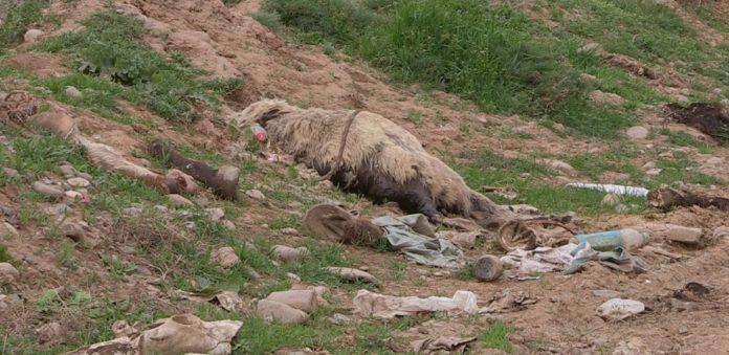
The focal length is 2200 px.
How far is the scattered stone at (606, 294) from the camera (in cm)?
1172.7
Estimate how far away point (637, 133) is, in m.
24.031
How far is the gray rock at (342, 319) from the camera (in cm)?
1048.4
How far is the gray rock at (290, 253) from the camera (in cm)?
1243.0
